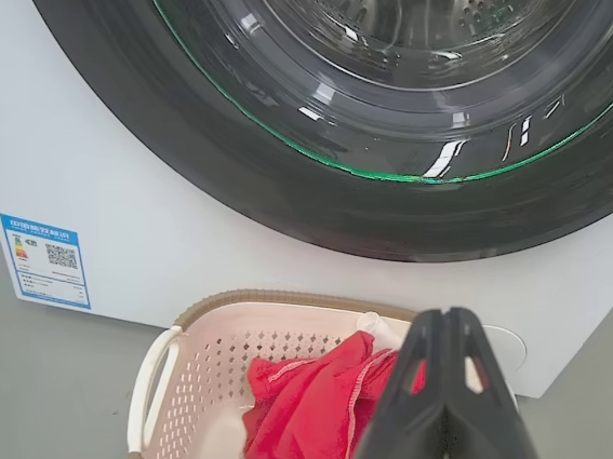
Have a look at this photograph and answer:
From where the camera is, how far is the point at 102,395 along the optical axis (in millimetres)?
563

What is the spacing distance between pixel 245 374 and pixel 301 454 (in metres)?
0.109

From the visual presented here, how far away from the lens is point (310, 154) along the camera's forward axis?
448 millimetres

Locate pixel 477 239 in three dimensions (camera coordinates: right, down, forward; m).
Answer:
(0.148, 0.007, 0.444)

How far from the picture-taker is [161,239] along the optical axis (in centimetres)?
52.0

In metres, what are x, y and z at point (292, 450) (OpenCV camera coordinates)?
(-0.014, 0.202, 0.484)

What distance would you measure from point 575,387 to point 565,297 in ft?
0.963

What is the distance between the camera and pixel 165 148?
17.35 inches

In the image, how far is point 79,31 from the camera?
1.273 ft

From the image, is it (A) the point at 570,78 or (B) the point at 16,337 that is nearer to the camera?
(A) the point at 570,78

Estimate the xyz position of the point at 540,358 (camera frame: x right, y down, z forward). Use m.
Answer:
(0.260, 0.145, 0.549)

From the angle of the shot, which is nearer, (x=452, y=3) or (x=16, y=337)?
(x=452, y=3)

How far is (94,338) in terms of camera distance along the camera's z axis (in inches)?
24.11

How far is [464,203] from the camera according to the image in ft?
1.435

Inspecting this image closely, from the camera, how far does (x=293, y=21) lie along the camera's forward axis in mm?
436

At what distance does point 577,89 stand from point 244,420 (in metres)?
0.444

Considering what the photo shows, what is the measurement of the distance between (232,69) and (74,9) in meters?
0.106

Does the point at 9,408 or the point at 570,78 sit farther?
the point at 9,408

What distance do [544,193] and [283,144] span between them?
217mm

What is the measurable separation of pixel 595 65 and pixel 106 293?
49.2cm

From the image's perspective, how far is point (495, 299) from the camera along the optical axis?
0.518m
